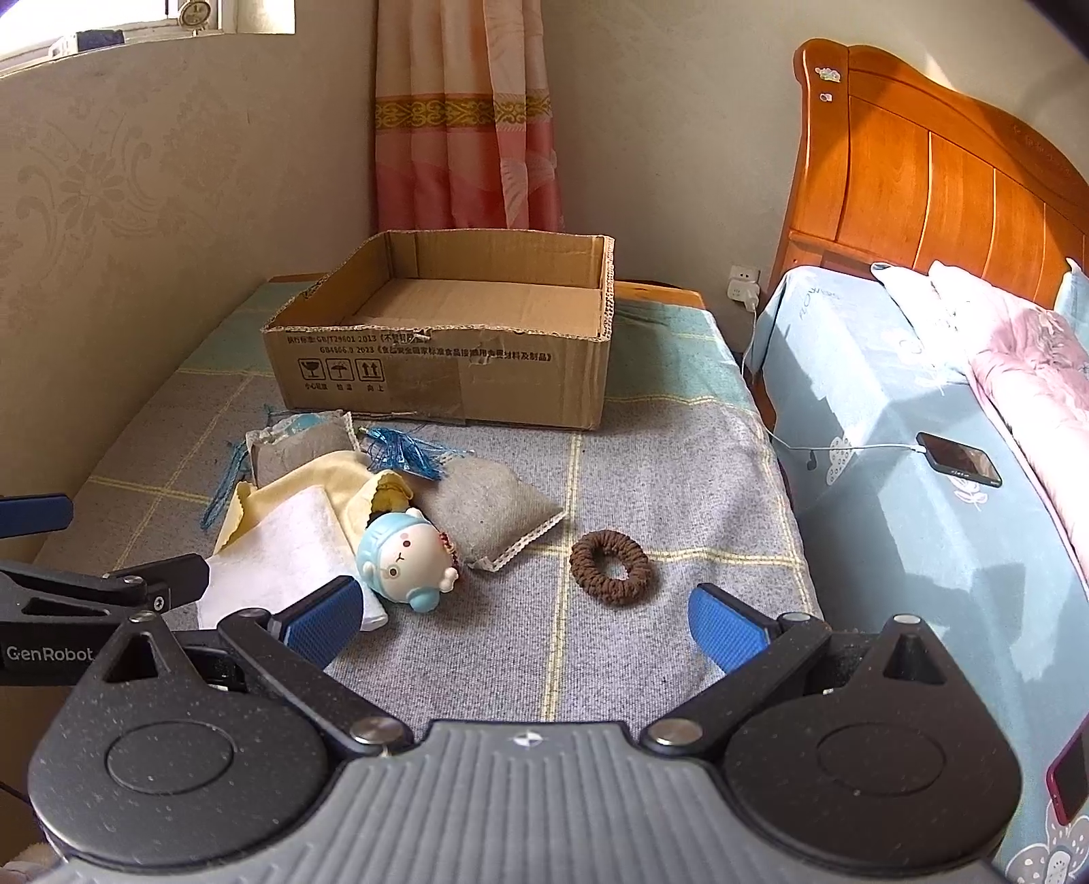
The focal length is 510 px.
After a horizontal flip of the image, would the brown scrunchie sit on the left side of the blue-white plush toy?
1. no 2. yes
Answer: 2
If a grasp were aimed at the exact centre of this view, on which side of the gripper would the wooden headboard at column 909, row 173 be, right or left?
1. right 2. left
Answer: 1
